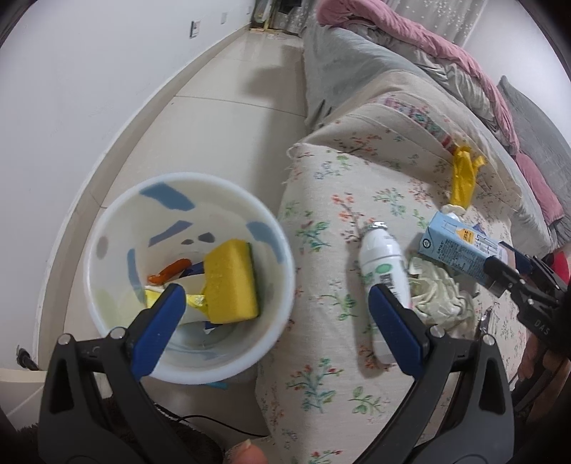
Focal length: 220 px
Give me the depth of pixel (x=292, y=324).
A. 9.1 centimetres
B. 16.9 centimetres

B.

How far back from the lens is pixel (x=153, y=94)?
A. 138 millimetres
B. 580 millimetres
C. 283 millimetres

B.

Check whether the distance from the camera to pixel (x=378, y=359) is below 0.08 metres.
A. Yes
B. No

B.

